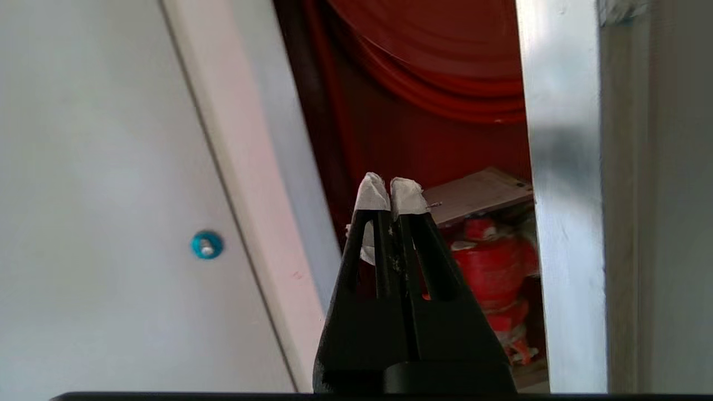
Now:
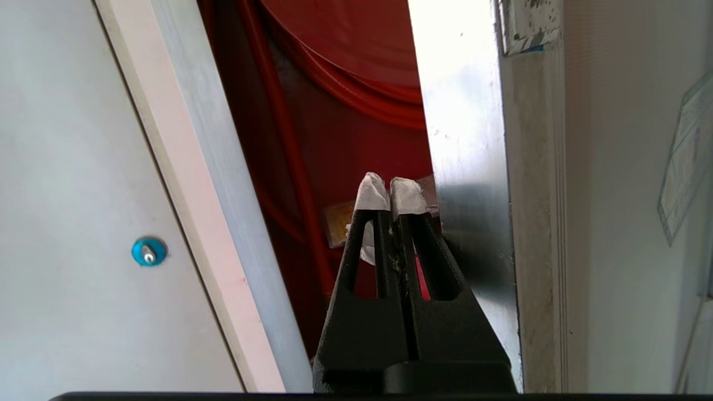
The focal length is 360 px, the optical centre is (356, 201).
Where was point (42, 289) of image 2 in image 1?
[110, 279]
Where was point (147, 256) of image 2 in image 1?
[204, 249]
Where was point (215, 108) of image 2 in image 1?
[285, 100]
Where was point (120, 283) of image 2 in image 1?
[179, 275]
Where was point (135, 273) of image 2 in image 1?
[190, 266]
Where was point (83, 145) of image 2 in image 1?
[149, 141]
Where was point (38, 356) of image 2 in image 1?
[106, 341]
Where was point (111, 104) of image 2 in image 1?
[175, 102]
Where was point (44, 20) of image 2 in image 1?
[119, 25]
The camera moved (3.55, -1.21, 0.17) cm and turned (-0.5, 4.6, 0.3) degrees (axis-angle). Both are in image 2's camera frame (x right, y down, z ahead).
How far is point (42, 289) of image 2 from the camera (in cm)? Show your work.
Match in image 1: (110, 279)
Lens distortion: small
Without the rotation = (110, 279) rotated by (0.5, -4.6, -0.3) degrees = (66, 282)
Shift in x = 66 - 42 = 24 px
Pixels from centre = 66 - 356 = -290 px
Depth = (focal length * move right - pixels from centre * move ahead) / shift = (360 * 3.55 - (-290) * 0.17) / 24 = (1278 - (-49.3)) / 24 = 1327.3 / 24 = 55.3 cm
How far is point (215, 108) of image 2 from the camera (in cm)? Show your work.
Match in image 1: (285, 100)
Lens distortion: small
Without the rotation = (285, 100) rotated by (0.5, -4.6, -0.3) degrees = (254, 95)
Shift in x = 254 - 215 = 39 px
Pixels from centre = 254 - 356 = -102 px
Depth = (focal length * move right - pixels from centre * move ahead) / shift = (360 * 3.55 - (-102) * 0.17) / 39 = (1278 - (-17.34)) / 39 = 1295.34 / 39 = 33.2 cm
